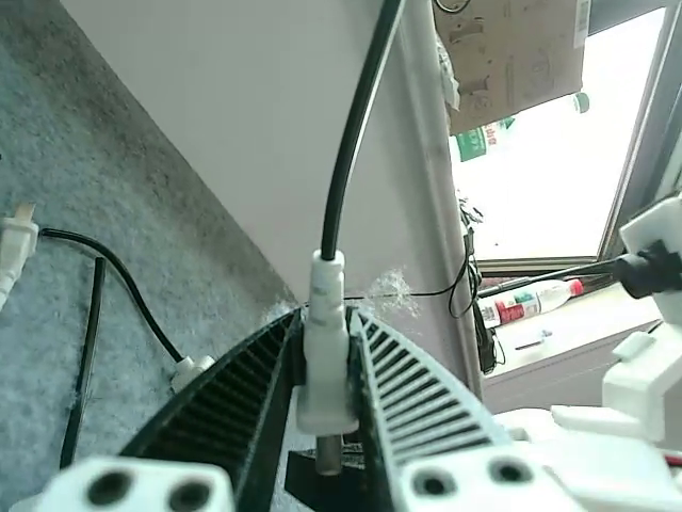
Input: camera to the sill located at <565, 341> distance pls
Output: 158.5cm.
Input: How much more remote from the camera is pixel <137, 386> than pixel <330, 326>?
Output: 17.5cm.
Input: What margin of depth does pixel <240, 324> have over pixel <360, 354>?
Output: 38.8cm.
